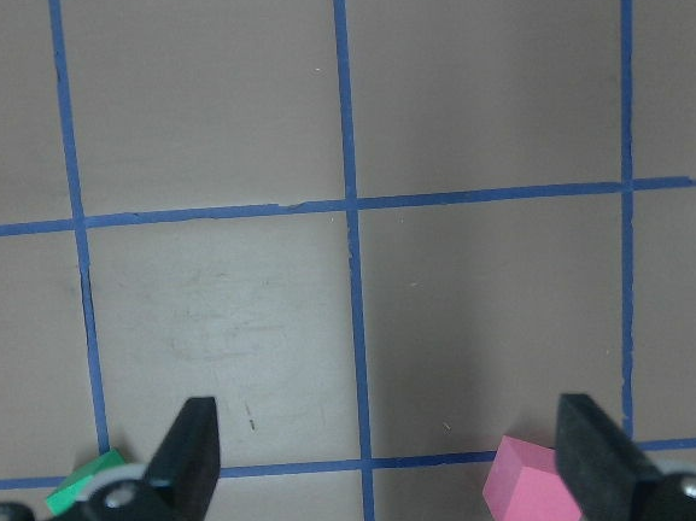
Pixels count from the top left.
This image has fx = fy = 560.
Q1. The pink cube: still ahead of the fingertips after they advance 60 centimetres in the direction they face?
A. No
B. Yes
A1. A

Q2. The pink cube - right of the hand or not?
A. No
B. Yes
A2. B

Q3. Gripper-frame vertical error to the pink cube?
A. down by 21.3 centimetres
B. up by 21.3 centimetres
A3. A

